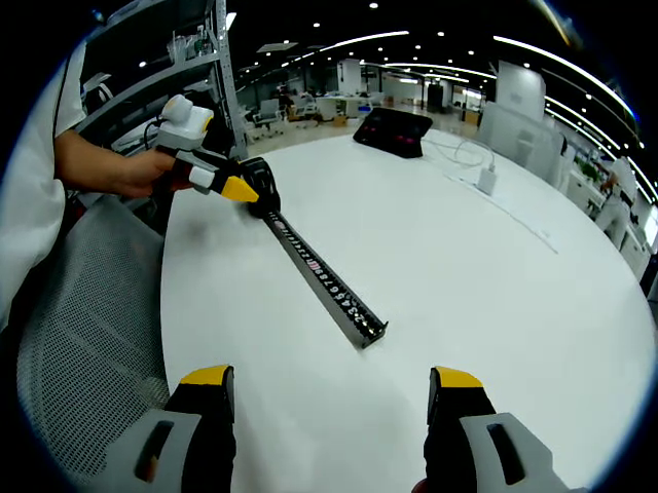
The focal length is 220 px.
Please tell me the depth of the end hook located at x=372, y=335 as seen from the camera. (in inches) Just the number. 6.7
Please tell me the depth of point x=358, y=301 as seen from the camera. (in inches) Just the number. 7.8
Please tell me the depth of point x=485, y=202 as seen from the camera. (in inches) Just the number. 12.3
